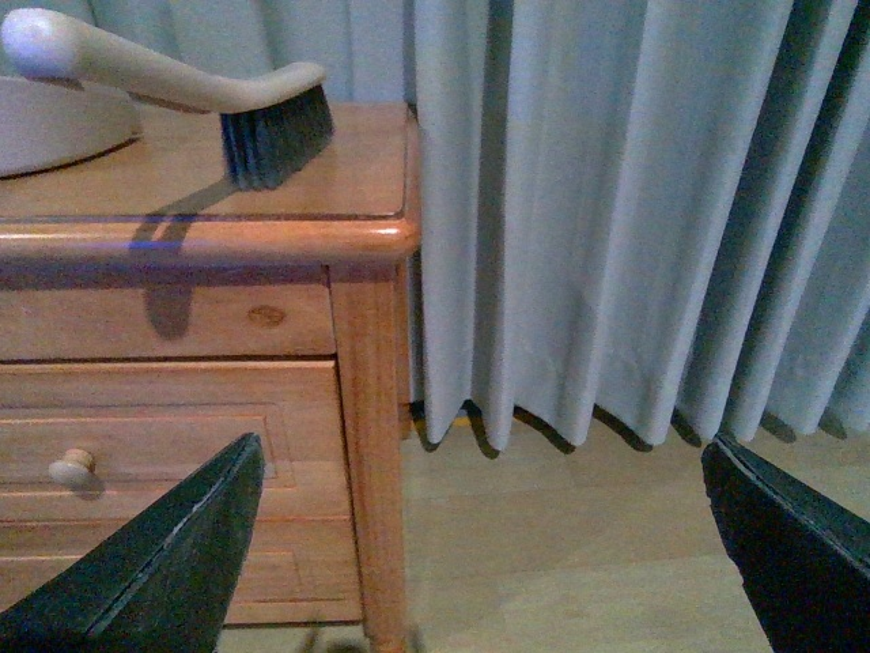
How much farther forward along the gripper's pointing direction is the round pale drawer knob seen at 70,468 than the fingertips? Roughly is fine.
Still 0.20 meters.

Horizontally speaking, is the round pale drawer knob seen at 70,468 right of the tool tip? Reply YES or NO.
NO

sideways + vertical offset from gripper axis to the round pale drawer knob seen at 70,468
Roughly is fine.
Shift 0.27 meters left and 0.20 meters down.

